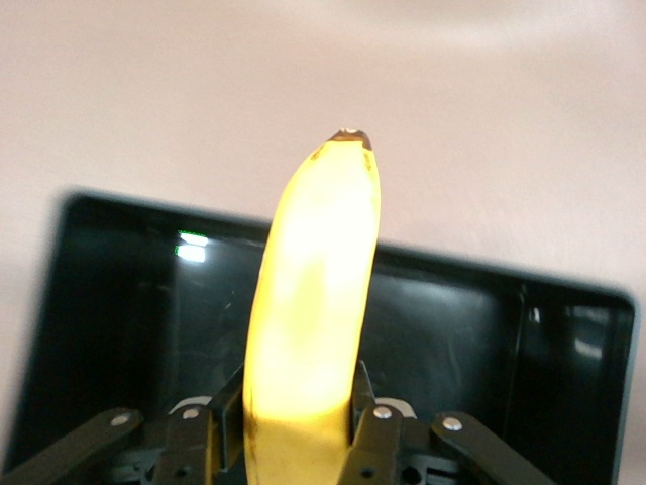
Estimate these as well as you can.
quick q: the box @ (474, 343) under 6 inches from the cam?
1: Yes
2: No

2

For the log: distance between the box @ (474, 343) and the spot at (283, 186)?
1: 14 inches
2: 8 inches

2

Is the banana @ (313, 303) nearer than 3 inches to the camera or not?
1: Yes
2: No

2

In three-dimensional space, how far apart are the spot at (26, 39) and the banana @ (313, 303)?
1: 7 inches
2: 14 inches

2

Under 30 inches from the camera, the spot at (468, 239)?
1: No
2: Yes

2

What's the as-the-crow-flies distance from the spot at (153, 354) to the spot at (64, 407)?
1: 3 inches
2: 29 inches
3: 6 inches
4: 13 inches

1

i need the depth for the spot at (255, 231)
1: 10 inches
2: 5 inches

1

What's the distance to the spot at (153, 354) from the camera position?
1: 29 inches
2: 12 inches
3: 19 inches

2

